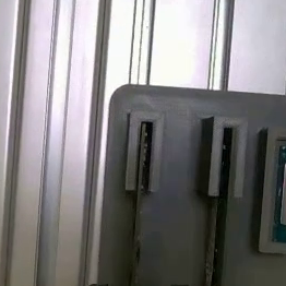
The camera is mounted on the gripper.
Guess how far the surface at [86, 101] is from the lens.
It's 220 mm away.
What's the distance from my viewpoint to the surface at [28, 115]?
The surface at [28, 115] sits about 217 mm away.
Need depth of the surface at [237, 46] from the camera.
About 225 mm from the camera.
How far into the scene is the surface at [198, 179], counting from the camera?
It's about 212 mm away.
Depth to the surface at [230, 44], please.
225 mm, roughly.
